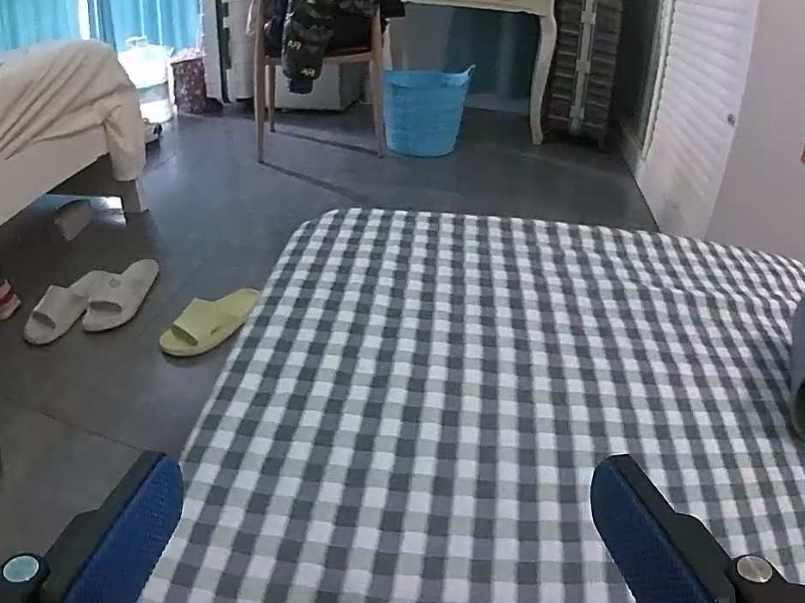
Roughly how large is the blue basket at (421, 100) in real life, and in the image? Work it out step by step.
Actual span ≈ 29.9 cm
Edge pixels: (383, 111), (461, 111)
Span in pixels = 461 − 383 = 78 px
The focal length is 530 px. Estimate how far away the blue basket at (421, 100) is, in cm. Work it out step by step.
Depth = focal length × actual span ÷ span in pixels = 530 × 29.9 ÷ 78 = 203.2 cm
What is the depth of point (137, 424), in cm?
90.1
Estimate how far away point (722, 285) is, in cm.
36.1
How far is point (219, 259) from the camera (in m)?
1.372
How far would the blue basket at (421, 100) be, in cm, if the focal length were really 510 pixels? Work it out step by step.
Depth = focal length × actual span ÷ span in pixels = 510 × 29.9 ÷ 78 = 195.5 cm
